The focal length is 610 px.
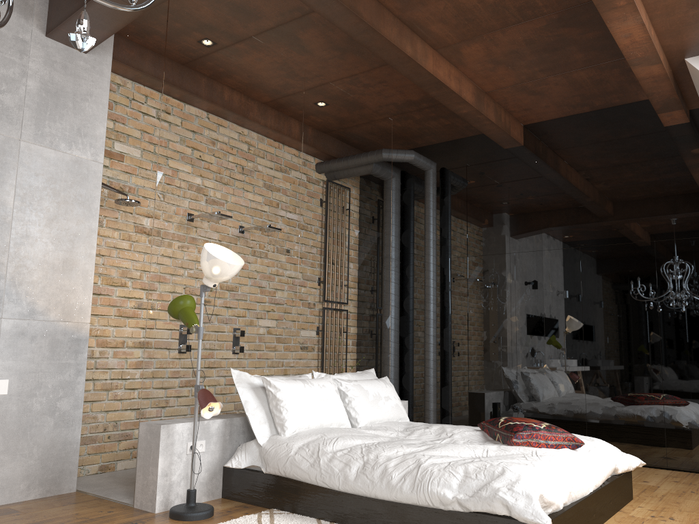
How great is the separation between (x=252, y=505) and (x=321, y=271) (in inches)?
82.1

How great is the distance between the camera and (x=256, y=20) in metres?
4.48

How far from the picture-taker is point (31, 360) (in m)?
3.80

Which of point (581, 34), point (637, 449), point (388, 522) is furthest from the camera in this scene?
point (637, 449)

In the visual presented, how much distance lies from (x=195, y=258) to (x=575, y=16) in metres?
3.19

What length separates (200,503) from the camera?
11.7 feet

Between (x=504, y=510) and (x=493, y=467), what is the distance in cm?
27

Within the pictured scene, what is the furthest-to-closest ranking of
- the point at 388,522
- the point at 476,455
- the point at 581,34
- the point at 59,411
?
the point at 581,34
the point at 59,411
the point at 476,455
the point at 388,522

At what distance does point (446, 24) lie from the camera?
177 inches

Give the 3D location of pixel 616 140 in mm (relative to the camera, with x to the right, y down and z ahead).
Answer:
(2571, -1175, 5840)

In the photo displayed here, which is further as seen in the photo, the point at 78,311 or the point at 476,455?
the point at 78,311

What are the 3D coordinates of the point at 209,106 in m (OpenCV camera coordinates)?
(-0.99, -1.11, 4.31)

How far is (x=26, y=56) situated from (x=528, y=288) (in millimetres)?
4782

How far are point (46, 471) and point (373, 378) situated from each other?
2532 millimetres

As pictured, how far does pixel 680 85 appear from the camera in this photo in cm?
501

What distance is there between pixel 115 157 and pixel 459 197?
3.64 metres

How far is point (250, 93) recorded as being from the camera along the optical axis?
465 cm

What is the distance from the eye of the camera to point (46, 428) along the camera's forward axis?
3.85 meters

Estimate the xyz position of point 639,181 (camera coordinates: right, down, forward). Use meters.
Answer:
(2.71, -0.75, 5.67)

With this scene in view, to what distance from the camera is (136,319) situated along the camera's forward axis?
16.1ft

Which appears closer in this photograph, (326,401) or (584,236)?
(326,401)

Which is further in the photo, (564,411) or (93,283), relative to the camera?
(564,411)

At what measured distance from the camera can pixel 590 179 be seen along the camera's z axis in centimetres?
594
